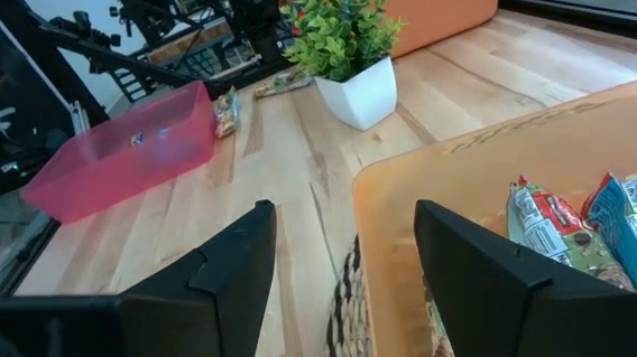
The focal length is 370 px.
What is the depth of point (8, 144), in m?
0.723
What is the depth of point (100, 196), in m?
0.493
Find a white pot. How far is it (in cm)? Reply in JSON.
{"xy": [361, 99], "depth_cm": 38.6}
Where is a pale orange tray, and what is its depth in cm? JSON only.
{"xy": [610, 131], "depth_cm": 21.4}
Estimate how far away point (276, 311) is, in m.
0.259
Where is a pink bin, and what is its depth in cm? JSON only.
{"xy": [149, 144], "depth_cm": 47.1}
